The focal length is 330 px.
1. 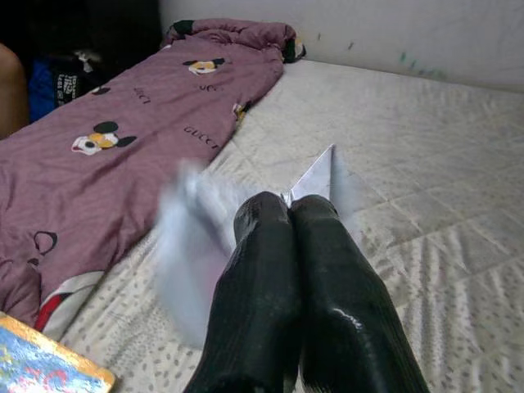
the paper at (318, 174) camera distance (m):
0.12
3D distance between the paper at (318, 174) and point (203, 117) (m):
0.76
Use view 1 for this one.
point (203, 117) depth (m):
0.83
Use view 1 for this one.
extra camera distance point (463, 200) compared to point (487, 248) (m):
0.09
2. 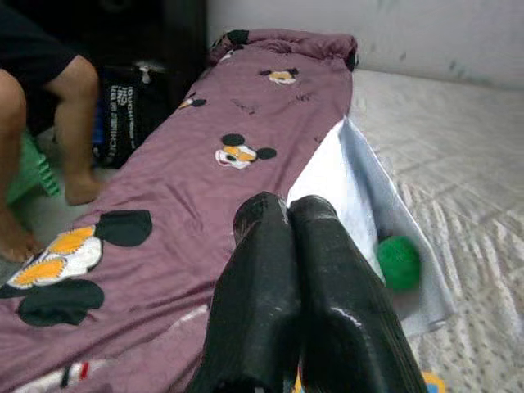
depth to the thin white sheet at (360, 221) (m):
0.13
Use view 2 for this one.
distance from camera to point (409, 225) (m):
0.13
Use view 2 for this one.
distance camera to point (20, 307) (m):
0.41
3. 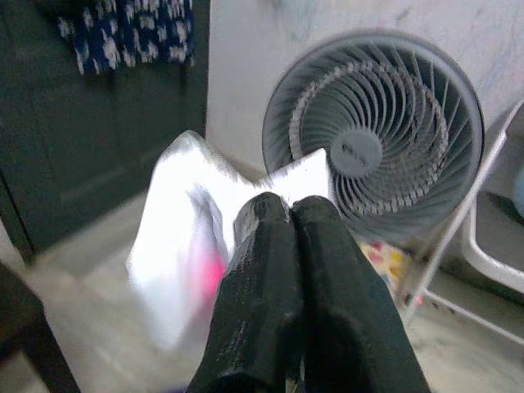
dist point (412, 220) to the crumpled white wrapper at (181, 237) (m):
0.37
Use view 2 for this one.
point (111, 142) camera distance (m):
1.22
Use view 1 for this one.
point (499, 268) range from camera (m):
0.53
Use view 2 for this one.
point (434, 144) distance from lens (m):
0.87
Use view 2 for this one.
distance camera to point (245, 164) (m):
0.71
